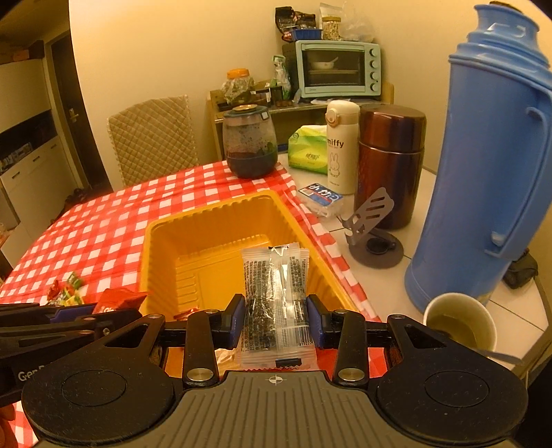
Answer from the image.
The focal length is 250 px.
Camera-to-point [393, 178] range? 35.4 cm
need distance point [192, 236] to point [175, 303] 11.6 cm
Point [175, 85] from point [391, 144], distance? 126.4 cm
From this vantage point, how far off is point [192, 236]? 39.3 cm
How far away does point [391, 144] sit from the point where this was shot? 32.8 cm
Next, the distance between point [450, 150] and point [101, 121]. 159.2 cm
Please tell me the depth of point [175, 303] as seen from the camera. 32.0 cm
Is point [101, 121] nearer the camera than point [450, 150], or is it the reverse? Point [450, 150]
